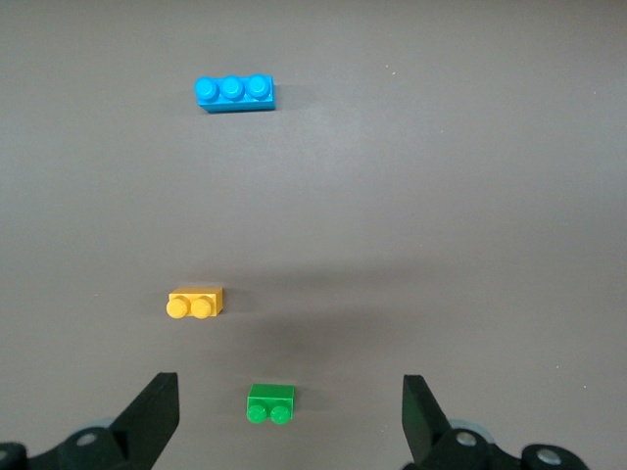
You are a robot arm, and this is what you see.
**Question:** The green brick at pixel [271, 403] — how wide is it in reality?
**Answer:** 2.6 inches

